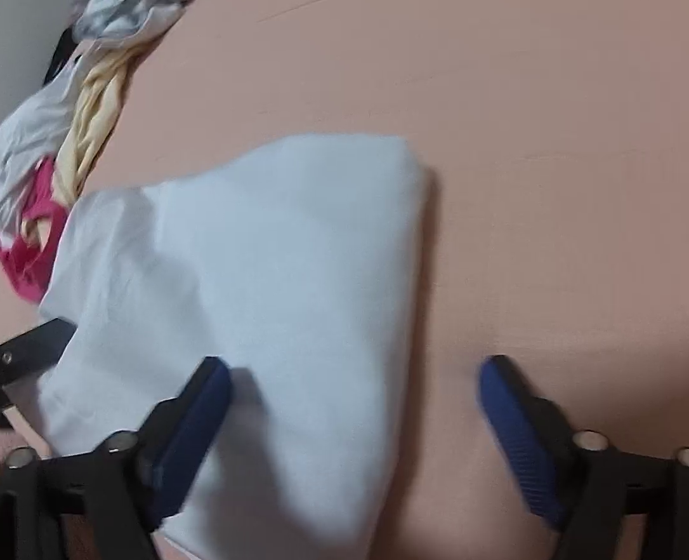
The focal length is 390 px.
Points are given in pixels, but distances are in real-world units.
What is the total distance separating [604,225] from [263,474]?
5.16 inches

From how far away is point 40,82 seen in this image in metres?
1.361

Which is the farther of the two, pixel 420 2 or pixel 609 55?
pixel 420 2

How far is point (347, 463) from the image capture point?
10.5 centimetres

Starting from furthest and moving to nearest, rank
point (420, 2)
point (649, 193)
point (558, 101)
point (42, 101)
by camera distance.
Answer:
point (42, 101)
point (420, 2)
point (558, 101)
point (649, 193)

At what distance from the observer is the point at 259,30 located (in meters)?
0.241

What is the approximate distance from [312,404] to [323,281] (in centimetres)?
3.8

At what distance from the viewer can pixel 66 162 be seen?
11.99 inches

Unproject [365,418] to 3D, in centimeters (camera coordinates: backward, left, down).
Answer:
(-10.8, -0.6, 4.0)

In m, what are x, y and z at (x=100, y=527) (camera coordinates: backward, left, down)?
(-0.049, 0.043, 0.044)

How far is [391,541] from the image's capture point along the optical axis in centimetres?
10.6

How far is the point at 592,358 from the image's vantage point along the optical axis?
9.5 cm

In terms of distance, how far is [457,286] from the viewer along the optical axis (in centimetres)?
12.2

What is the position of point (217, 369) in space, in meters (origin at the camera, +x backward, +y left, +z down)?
(-0.110, 0.038, 0.027)

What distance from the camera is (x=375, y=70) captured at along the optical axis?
0.554 ft

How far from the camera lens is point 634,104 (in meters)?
0.104

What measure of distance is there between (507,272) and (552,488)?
69mm

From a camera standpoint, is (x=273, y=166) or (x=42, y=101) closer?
(x=273, y=166)

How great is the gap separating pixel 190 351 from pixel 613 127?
0.573 ft

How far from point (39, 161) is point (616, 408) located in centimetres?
48.5

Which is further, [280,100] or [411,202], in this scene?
[280,100]

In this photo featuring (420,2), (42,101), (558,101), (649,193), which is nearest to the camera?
(649,193)

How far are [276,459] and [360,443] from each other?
2.7cm
